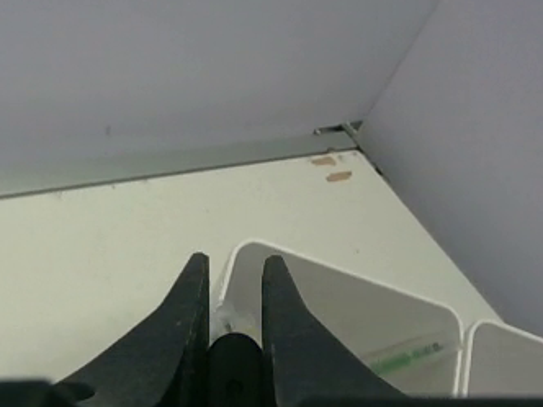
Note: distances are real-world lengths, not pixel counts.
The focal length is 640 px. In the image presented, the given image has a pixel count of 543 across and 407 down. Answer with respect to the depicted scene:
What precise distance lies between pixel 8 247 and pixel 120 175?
104mm

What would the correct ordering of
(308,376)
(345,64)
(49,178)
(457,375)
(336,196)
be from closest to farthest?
(308,376)
(457,375)
(49,178)
(336,196)
(345,64)

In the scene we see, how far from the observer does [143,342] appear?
3.80 inches

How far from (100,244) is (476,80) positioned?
0.335 m

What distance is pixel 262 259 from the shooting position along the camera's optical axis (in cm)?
23.0

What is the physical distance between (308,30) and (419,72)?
0.141 m

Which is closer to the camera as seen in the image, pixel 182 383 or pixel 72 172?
pixel 182 383

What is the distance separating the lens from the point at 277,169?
0.499 metres

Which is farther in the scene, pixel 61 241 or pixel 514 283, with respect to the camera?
pixel 514 283

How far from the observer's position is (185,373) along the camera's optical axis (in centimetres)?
8.7

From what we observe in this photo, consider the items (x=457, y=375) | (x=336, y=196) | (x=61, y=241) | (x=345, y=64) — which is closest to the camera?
(x=457, y=375)

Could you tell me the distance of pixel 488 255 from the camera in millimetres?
537

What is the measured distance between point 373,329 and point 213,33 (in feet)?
0.829

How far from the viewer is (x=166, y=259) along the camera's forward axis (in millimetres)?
390

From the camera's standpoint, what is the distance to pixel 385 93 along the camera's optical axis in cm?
60.4

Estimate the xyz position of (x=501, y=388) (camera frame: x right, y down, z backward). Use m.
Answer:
(0.092, 0.074, -0.254)

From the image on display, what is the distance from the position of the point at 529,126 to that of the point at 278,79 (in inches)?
7.86

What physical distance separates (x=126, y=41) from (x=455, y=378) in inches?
10.82

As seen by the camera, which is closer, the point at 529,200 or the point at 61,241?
the point at 61,241

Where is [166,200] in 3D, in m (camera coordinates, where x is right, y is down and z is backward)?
(-0.070, -0.002, -0.426)

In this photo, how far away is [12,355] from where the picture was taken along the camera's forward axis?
0.307 m

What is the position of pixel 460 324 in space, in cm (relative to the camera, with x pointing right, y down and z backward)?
(7.3, 4.6, -24.5)

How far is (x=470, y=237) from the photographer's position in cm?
54.9
